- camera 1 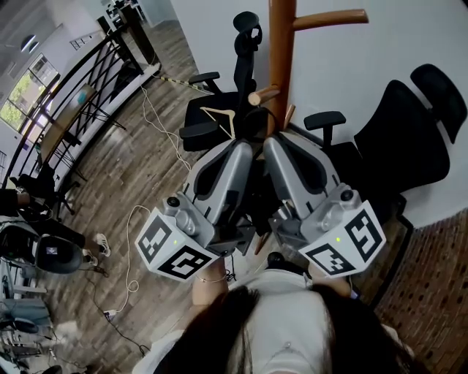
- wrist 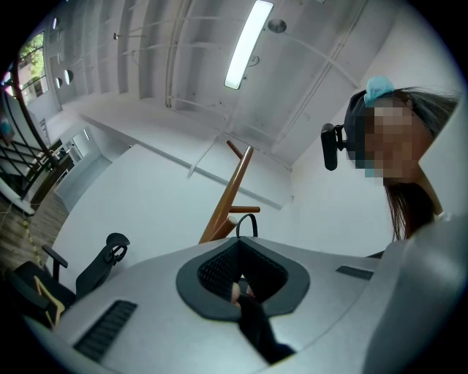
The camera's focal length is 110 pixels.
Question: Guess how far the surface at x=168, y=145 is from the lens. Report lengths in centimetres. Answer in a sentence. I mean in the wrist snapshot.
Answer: The depth is 136.9 centimeters.

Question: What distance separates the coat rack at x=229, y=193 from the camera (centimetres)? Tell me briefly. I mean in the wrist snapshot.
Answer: Somewhere near 28.8 centimeters.

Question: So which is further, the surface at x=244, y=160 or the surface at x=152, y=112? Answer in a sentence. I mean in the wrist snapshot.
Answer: The surface at x=152, y=112 is more distant.

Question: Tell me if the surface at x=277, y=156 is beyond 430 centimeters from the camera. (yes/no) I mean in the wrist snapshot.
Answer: No

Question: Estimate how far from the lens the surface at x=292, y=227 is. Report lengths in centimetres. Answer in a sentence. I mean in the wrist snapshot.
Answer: That's 125.9 centimeters.

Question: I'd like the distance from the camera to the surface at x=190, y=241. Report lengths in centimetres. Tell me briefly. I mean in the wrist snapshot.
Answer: About 89.8 centimeters.

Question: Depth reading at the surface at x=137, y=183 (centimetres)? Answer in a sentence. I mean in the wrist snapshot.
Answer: It's roughly 99.4 centimeters from the lens.

